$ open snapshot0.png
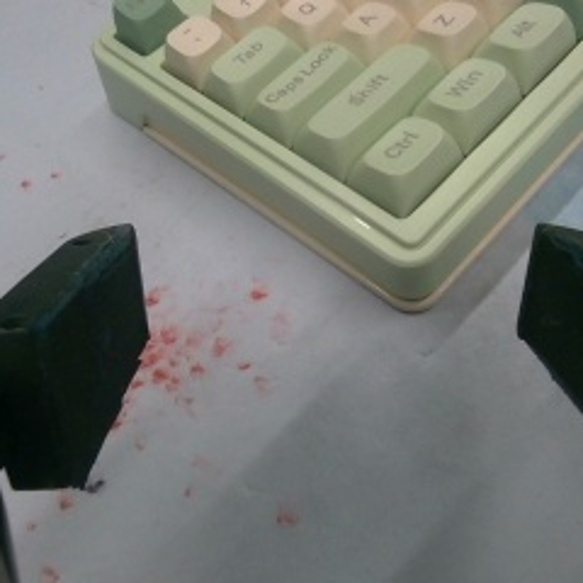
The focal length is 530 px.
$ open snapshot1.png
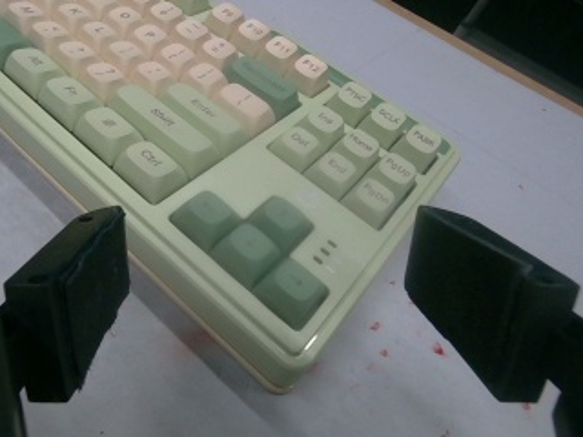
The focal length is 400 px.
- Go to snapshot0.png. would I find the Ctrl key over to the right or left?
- right
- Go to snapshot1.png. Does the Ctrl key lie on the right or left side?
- left
